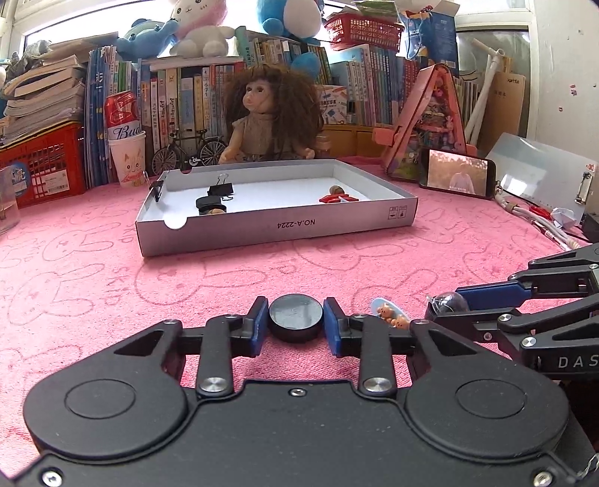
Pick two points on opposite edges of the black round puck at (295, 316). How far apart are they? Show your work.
True size: about 3.0 cm
Edges: (295, 293), (295, 343)
Size in pixels = 343 - 293 = 50 px
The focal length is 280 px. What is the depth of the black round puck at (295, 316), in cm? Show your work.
Distance = focal length * true size / size in pixels = 280 * 3.0 / 50 = 16.8 cm
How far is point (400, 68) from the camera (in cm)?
65.9
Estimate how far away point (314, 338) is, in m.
0.156
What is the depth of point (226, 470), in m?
0.035
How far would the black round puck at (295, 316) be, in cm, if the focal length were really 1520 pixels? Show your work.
Distance = focal length * true size / size in pixels = 1520 * 3.0 / 50 = 91.2 cm
